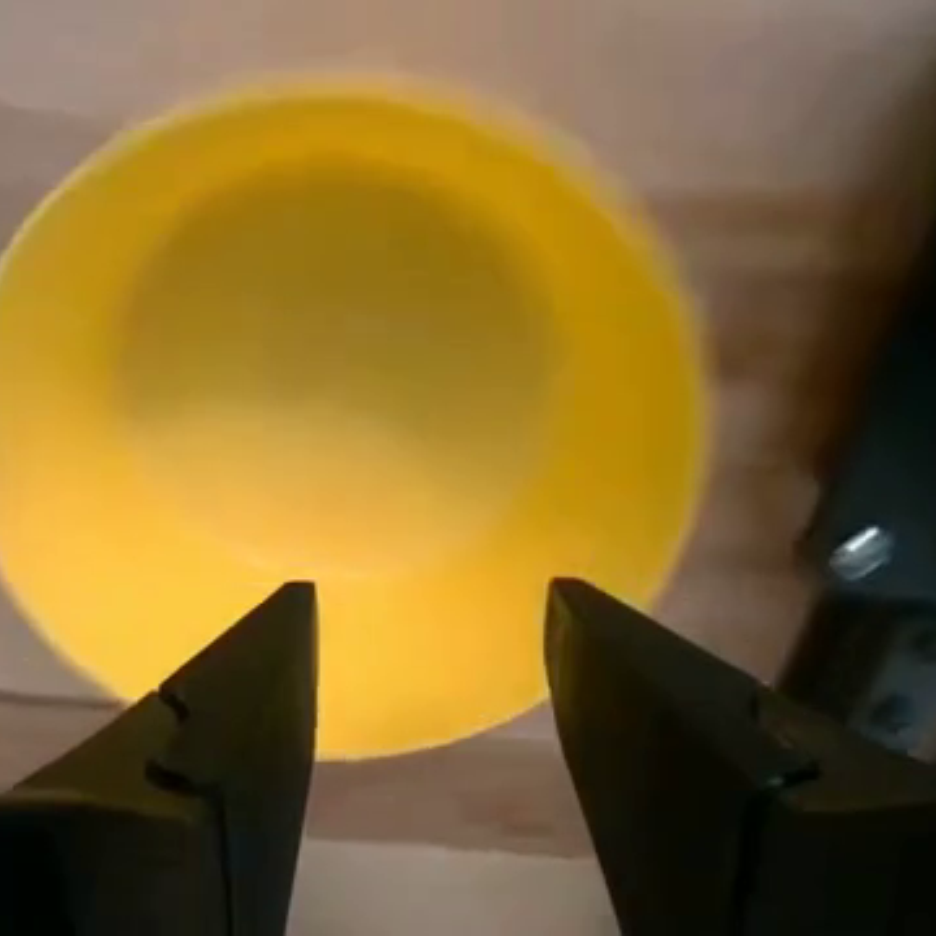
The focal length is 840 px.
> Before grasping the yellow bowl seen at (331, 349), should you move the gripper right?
no
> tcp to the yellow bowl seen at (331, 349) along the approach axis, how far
75 mm
